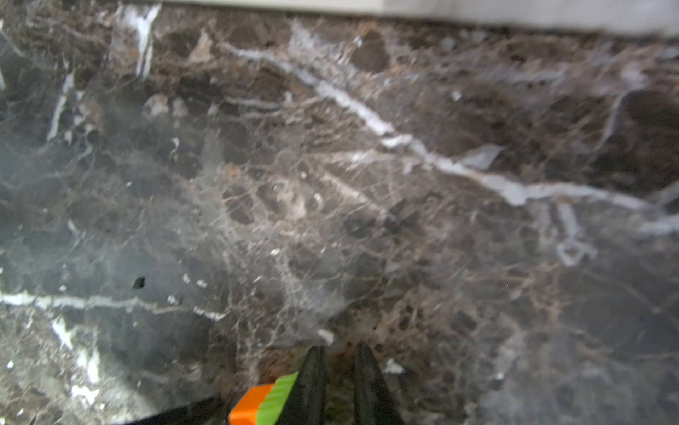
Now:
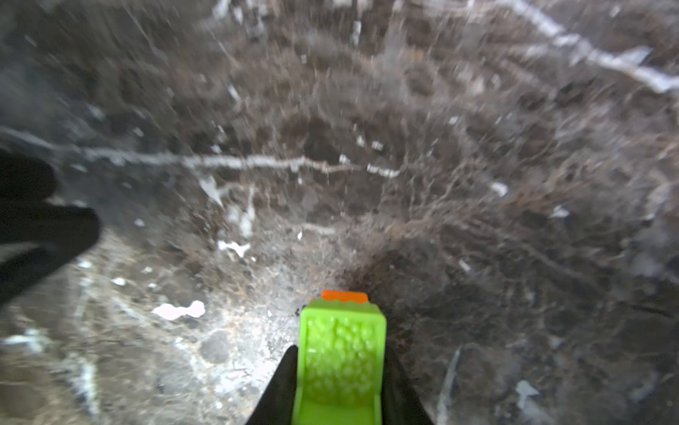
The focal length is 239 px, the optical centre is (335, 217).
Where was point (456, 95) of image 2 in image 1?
[276, 221]
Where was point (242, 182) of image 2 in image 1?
[86, 325]
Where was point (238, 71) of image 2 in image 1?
[74, 203]
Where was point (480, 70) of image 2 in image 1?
[301, 188]
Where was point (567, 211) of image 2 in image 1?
[401, 367]
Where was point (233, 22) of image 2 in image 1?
[66, 149]
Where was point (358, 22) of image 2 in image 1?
[175, 140]
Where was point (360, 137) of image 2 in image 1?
[185, 274]
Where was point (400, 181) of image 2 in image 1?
[225, 325]
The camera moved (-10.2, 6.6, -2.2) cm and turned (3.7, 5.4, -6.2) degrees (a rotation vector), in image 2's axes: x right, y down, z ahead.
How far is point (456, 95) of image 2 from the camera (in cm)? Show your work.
Same point in image 1: (276, 221)
Lens distortion: small, but non-square pixels can throw off triangulation
Depth by eye ≈ 12.8 cm
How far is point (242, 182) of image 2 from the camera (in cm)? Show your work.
Same point in image 1: (86, 325)
Lens distortion: small, but non-square pixels can throw off triangulation
Depth by eye ≈ 13.8 cm
